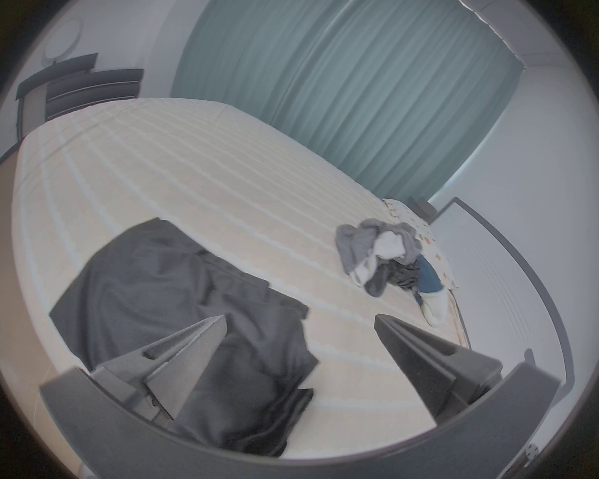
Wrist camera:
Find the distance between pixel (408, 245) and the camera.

In camera coordinates, pixel (408, 245) has a depth of 336 millimeters.

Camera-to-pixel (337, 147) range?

By my estimate, pixel (337, 147) is 1336 millimeters from the camera.

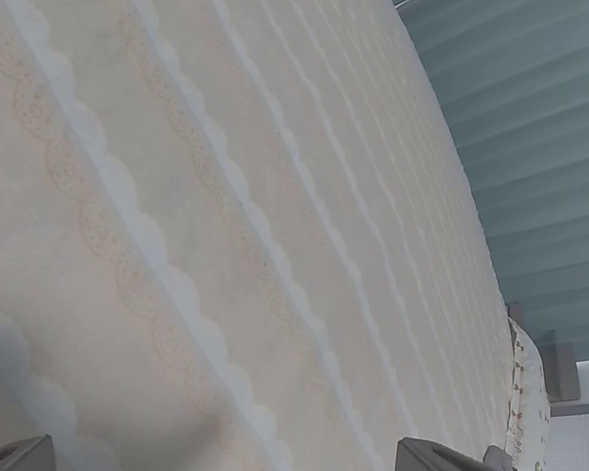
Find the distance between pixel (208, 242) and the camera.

In camera coordinates, pixel (208, 242) has a depth of 186 millimeters.

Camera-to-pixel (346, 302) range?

By my estimate, pixel (346, 302) is 288 millimeters from the camera.

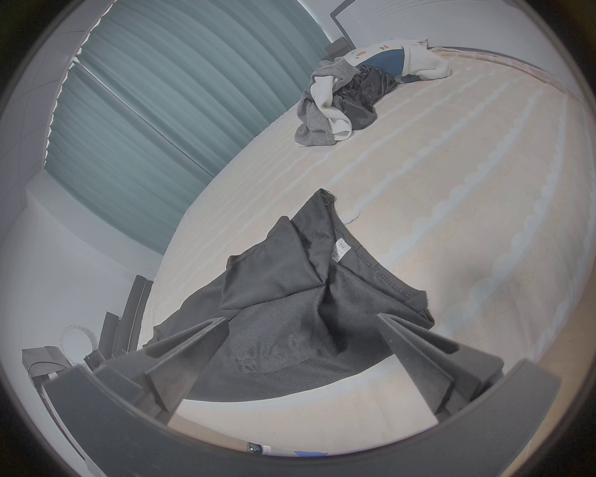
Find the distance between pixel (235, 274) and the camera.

In camera coordinates, pixel (235, 274) has a depth of 242 millimeters.

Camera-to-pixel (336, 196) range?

By my estimate, pixel (336, 196) is 219 millimeters from the camera.

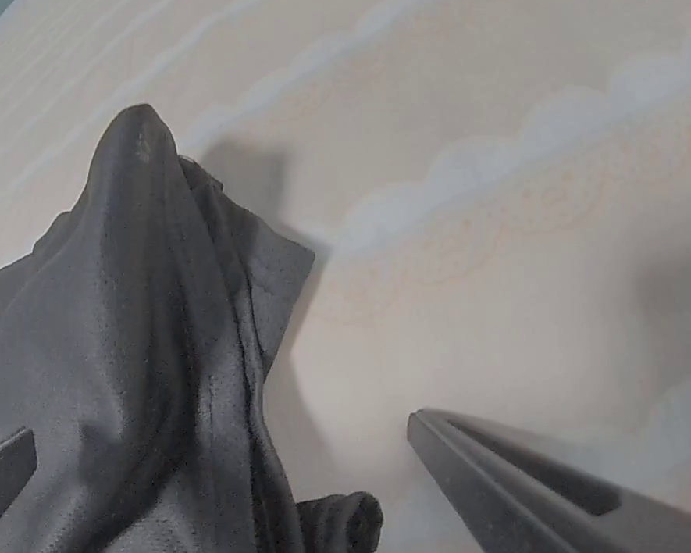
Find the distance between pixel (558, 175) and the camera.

In camera coordinates, pixel (558, 175) has a depth of 101 millimeters.

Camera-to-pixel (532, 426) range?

By my estimate, pixel (532, 426) is 87 millimeters from the camera.

